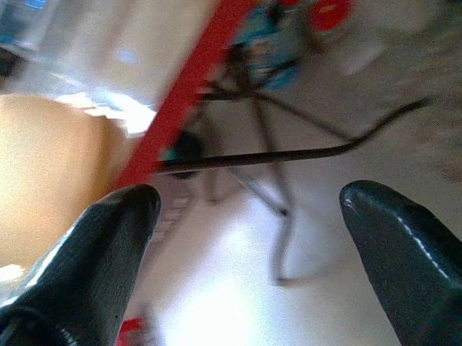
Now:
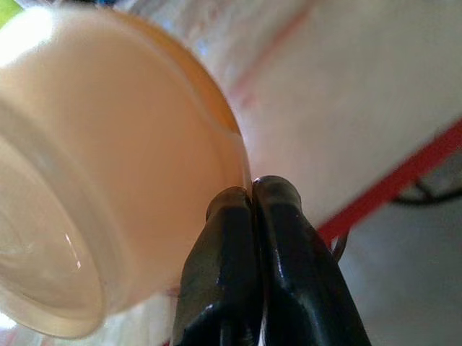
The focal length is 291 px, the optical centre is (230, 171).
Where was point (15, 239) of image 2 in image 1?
out of view
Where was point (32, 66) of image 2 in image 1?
out of view
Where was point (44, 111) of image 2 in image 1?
out of view
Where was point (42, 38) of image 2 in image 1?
out of view
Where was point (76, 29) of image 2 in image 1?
out of view
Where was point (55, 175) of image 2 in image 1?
out of view
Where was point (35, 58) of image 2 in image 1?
out of view
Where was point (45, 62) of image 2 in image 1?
out of view
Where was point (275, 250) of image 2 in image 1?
on the gripper
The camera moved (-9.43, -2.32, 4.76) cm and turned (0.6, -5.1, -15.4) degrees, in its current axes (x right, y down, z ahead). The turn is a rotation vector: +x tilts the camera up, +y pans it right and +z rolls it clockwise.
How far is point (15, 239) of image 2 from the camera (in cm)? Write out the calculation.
Match in image 1: out of view, so can't triangulate
Depth ≈ 11.5 cm
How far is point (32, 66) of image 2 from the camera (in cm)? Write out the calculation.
Match in image 1: out of view, so can't triangulate
Depth ≈ 9.6 cm
